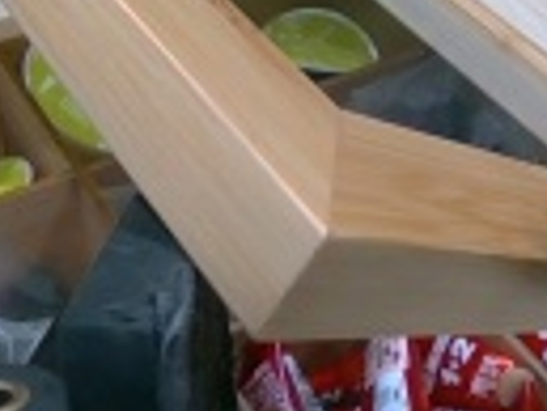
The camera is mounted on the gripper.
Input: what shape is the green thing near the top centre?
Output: rounded, roughly a half oval
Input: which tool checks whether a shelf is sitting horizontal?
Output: a spirit level
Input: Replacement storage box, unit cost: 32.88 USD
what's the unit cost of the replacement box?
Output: 32.88 USD
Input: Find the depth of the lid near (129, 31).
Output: Roughly 0.090 meters
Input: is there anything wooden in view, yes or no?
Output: Yes, there is
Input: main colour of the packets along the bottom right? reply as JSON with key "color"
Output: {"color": "red"}
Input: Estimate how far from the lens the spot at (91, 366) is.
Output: Roughly 0.069 meters
